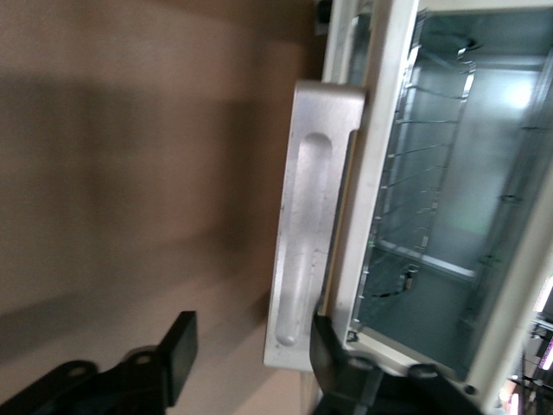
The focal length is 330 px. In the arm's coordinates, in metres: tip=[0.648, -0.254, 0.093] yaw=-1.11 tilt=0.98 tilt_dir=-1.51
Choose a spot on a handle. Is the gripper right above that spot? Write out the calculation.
Handle: pixel (309, 229)
Where the gripper would land: (140, 257)
Error right in the image ≈ 0.033 m
Error up in the image ≈ 0.036 m
Image right, in the arm's axes = (cos(yaw), sin(yaw)) = (cos(-1.11), sin(-1.11)) = (0.445, -0.896)
Image up, in the arm's axes = (-sin(yaw), cos(yaw)) = (0.896, 0.445)
Move = error right × image right + error up × image up = 0.033 × (0.445, -0.896) + 0.036 × (0.896, 0.445) = (0.047, -0.014) m
Goal = tip + move = (0.648, -0.254) + (0.047, -0.014) = (0.695, -0.268) m
Distance to move = √(0.047² + (-0.014)²) = 0.049 m
Lined up (within 0.02 m)? 0.049 ≥ 0.02, so no
